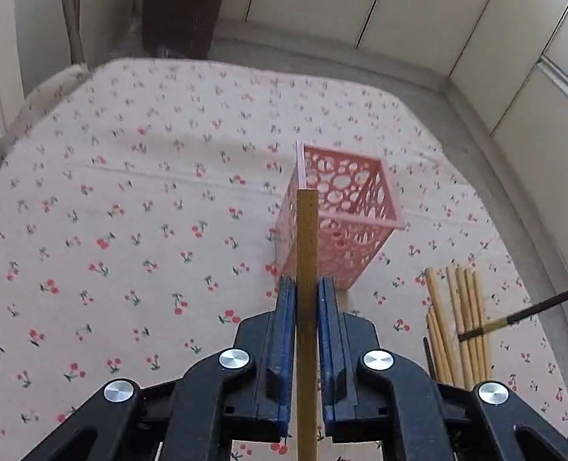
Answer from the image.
> Tell me if the wooden chopstick near (307, 346) is nearer to the camera than 4.7 centimeters. (Y/N)
N
> What is the depth value of the cherry-print cloth near (99, 226), in cm? A rough figure will do.
30 centimeters
> What's the depth of pixel (78, 171) in this frame, in cm? A rough figure will do.
33 centimeters
> Is the pink perforated basket near (345, 220) at a shallower depth than the brown bin near (183, 5)? (Y/N)
Y
> How far are pixel (315, 30) and the wooden chopstick near (307, 346) from each other, in cm? A rough figure will do.
124 centimeters
> What depth does the camera see pixel (453, 56) at, in cm? A rough figure will do.
118 centimeters
